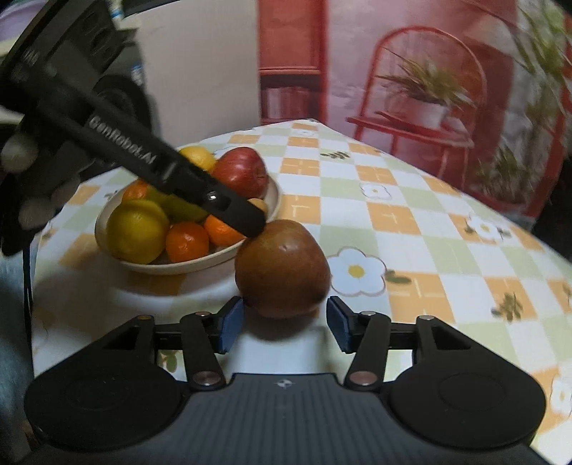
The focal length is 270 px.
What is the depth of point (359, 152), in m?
0.43
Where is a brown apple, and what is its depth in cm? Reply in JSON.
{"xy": [282, 266], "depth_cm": 12.6}
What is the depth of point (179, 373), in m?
0.13
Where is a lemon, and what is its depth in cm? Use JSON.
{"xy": [138, 231], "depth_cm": 17.7}
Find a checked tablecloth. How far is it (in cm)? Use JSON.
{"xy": [411, 221], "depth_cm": 27.1}
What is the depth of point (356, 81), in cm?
67.0
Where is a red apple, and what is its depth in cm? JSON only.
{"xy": [245, 168], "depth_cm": 23.7}
